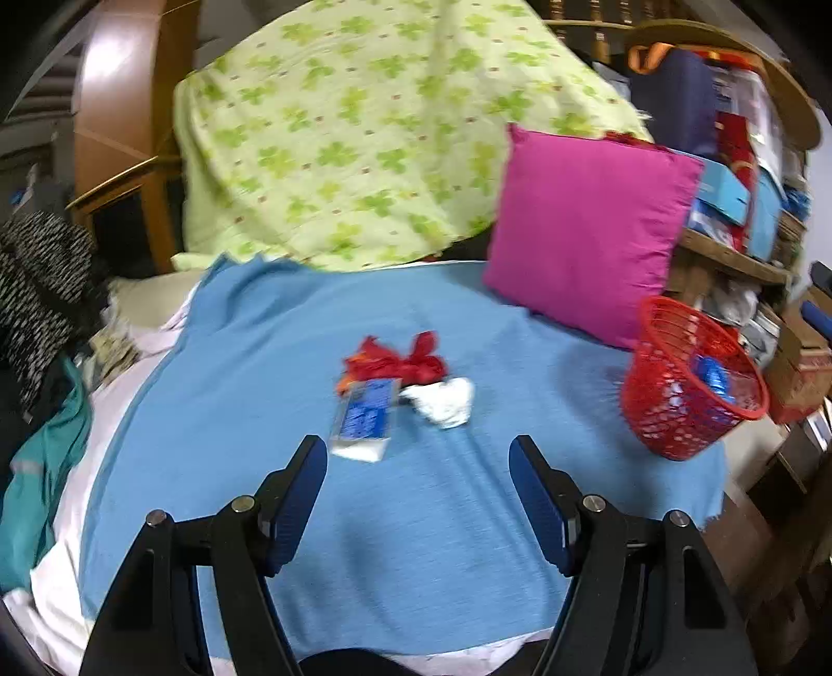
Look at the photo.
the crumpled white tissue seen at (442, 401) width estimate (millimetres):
66
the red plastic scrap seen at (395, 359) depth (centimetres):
40
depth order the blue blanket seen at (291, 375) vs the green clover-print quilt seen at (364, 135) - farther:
green clover-print quilt
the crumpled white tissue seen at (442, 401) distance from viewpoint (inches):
13
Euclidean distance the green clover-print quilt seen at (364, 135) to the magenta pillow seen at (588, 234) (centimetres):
82
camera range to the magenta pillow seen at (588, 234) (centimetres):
43
